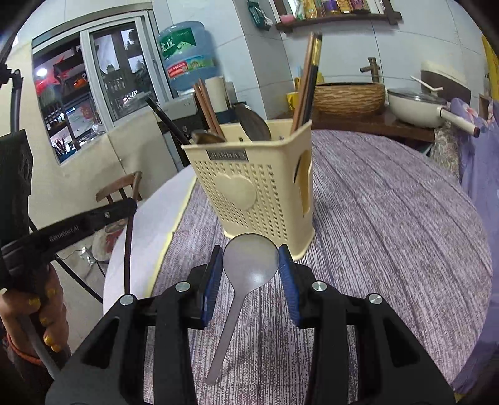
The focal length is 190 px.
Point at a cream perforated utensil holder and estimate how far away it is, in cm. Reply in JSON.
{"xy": [257, 186], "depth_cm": 18.5}
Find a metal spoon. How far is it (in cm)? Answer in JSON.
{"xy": [201, 137], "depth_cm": 18.0}
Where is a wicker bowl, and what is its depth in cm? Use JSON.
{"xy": [336, 99], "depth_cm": 63.1}
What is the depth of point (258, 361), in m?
0.137
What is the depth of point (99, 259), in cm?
51.9
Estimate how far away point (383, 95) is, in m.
0.580
